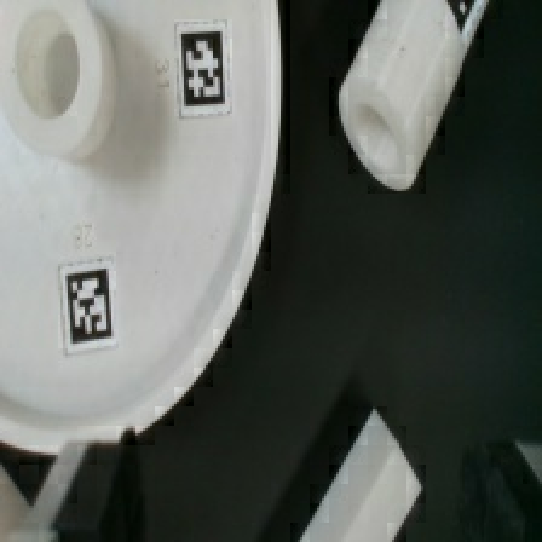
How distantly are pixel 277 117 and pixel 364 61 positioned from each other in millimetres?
46

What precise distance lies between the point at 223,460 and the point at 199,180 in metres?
0.088

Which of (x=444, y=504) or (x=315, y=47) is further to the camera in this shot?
(x=444, y=504)

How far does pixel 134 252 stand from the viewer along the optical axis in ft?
0.644

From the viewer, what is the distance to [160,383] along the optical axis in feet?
0.649

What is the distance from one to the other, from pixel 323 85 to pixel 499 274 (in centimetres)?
12.4

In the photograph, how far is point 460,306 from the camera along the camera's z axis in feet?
0.741

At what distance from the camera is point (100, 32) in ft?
0.565

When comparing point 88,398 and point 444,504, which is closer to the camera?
point 88,398

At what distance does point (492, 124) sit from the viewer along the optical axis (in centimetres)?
22.0

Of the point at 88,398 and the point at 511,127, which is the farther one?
the point at 511,127

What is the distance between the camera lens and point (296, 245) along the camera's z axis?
0.209 meters

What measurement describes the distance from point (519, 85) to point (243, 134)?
0.525 feet

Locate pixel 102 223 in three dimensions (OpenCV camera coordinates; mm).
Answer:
(-87, -12, 193)

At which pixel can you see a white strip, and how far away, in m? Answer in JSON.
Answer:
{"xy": [364, 485], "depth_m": 0.200}

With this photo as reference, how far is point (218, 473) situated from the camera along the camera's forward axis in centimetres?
21.2

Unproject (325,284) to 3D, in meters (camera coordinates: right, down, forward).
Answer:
(0.028, 0.006, 0.213)

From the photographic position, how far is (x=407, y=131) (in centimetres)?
17.4
